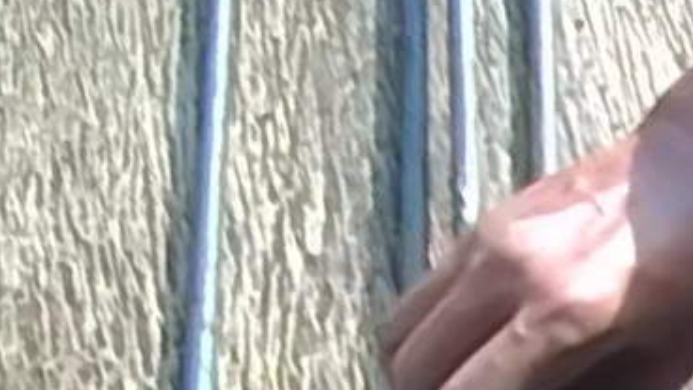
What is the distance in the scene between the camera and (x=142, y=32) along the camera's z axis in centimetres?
56.2

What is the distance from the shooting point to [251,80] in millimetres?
547

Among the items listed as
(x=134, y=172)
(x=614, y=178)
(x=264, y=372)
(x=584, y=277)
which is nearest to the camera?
(x=584, y=277)

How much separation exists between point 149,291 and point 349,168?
0.311ft

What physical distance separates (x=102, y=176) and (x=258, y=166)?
0.064 meters

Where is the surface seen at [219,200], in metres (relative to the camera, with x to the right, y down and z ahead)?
(-0.051, 0.002, 0.510)

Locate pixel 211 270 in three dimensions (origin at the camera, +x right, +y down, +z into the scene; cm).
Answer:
(-5.2, 2.9, 49.1)

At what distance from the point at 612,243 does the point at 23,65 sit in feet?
0.970

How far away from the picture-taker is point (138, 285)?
494 millimetres

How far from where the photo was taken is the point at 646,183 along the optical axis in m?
0.381

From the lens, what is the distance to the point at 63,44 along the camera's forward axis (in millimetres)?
562

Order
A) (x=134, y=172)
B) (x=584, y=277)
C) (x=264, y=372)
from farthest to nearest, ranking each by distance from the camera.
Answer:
(x=134, y=172)
(x=264, y=372)
(x=584, y=277)

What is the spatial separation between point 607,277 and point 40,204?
250 mm

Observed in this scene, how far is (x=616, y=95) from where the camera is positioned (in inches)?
21.14

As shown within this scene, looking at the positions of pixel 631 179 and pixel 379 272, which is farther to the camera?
pixel 379 272

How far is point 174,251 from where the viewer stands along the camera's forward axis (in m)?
0.502

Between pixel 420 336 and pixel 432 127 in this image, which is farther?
pixel 432 127

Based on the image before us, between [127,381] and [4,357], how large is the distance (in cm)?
4.8

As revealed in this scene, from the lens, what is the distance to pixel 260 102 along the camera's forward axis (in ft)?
1.775

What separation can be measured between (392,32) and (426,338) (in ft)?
0.686

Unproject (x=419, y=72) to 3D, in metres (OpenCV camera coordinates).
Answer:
(0.031, -0.052, 0.543)

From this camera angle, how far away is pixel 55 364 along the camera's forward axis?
477 millimetres
